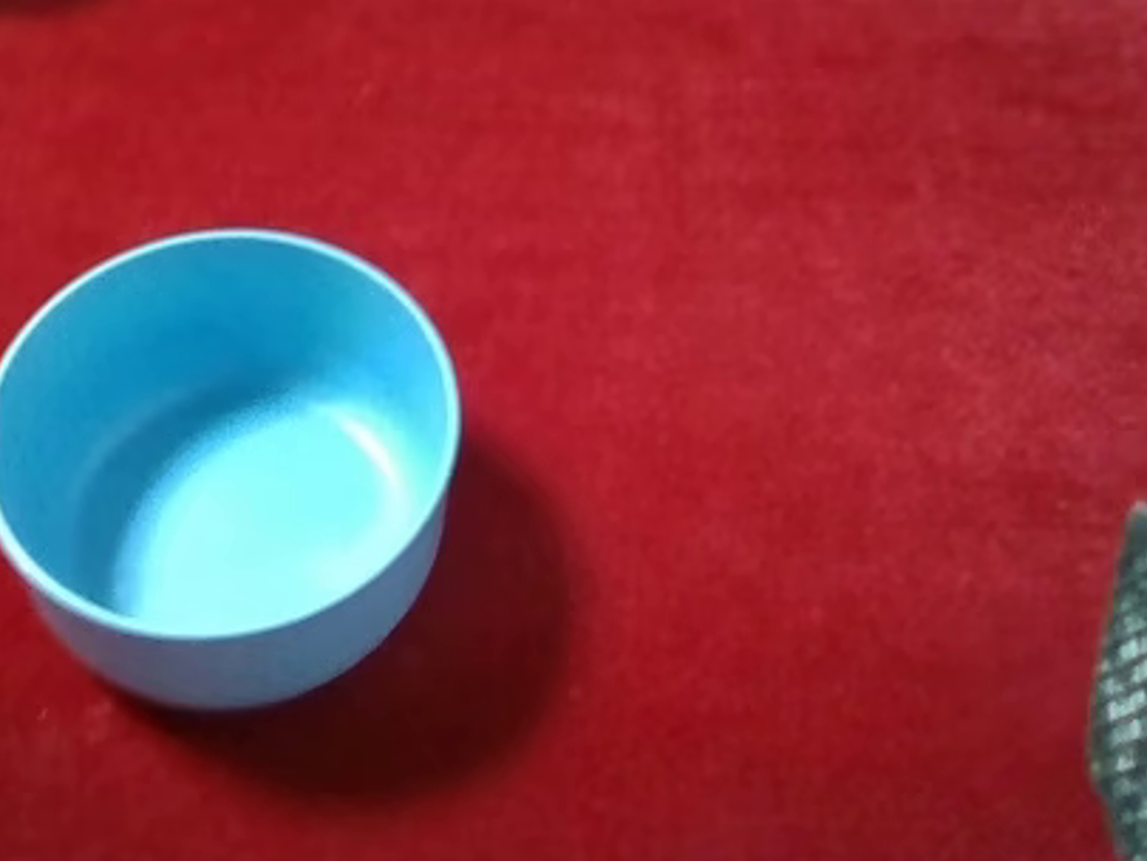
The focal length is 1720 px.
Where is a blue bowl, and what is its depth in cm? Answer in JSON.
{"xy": [213, 460], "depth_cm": 46.3}
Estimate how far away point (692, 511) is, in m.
0.459
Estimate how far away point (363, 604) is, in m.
0.394
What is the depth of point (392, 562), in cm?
39.3
